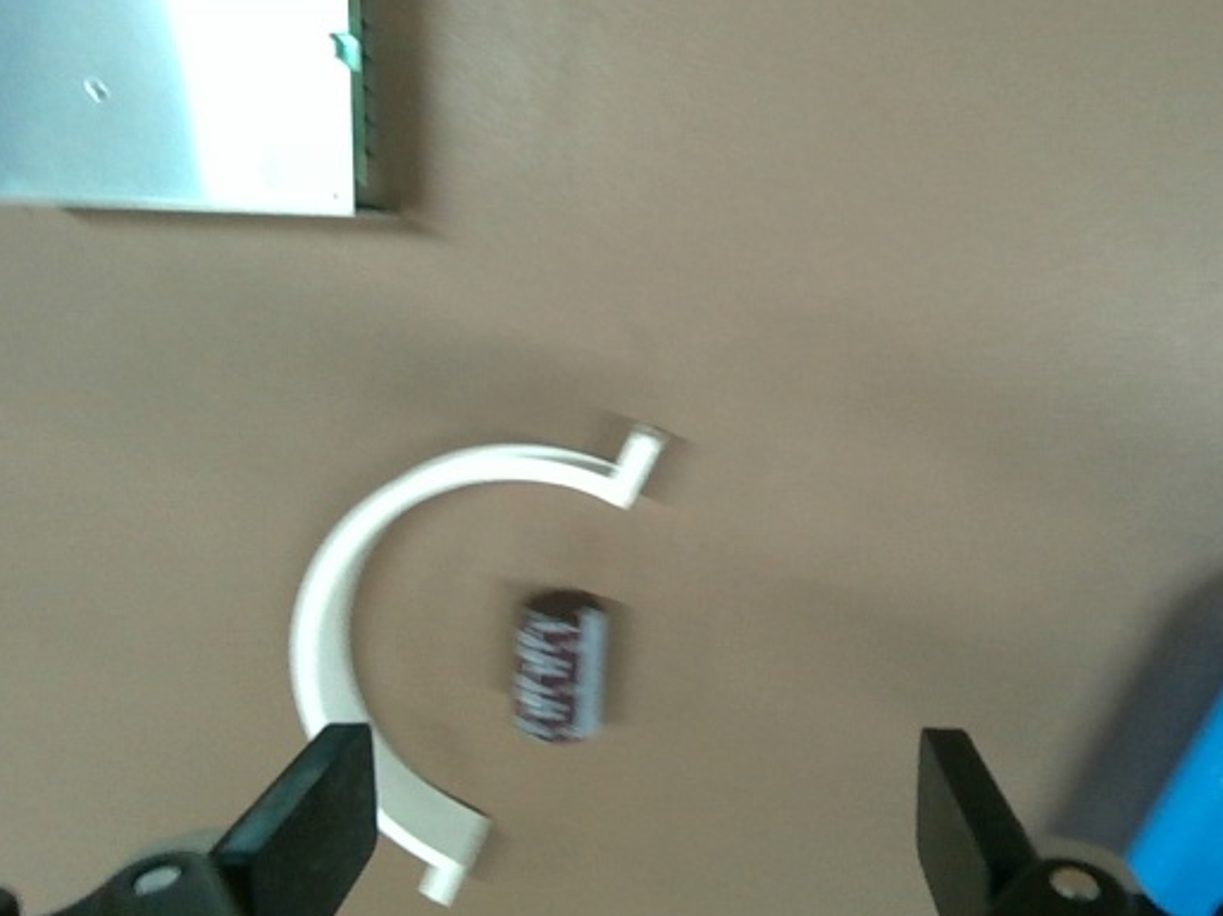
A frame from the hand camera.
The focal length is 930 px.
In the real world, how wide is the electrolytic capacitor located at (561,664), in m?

0.031m.

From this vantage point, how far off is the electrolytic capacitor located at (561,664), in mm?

317mm.

